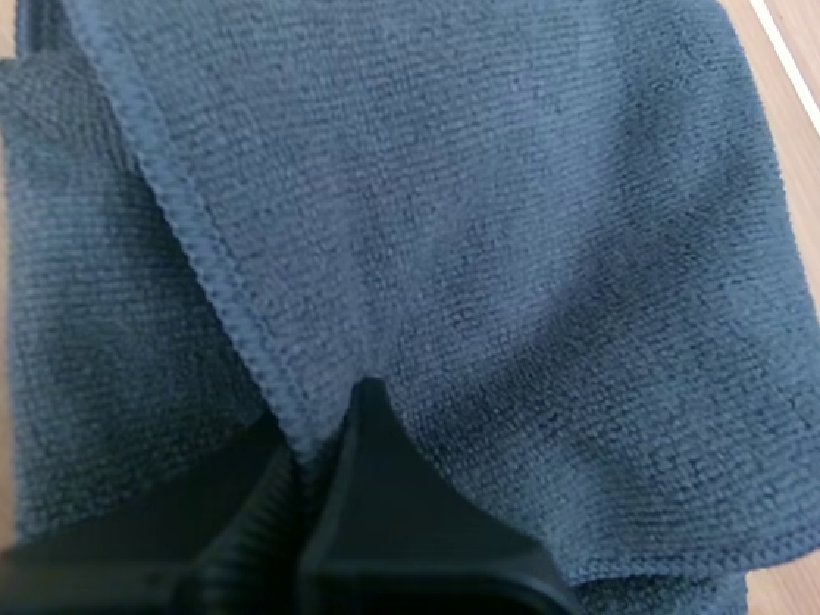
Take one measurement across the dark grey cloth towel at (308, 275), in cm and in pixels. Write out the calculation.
Real size ≈ 17.6 cm
Opposite edges: (10, 257), (812, 306)
Size in pixels = √((812 - 10)² + (306 - 257)²) = 803 px
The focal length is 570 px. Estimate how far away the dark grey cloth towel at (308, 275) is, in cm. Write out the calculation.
Distance = focal length · real size / size in pixels = 570 · 17.6 / 803 = 12.5 cm
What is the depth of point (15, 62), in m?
0.106
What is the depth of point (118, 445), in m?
0.100
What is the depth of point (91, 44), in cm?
9.0
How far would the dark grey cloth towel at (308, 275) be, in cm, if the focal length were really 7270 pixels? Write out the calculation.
Distance = focal length · real size / size in pixels = 7270 · 17.6 / 803 = 159.3 cm
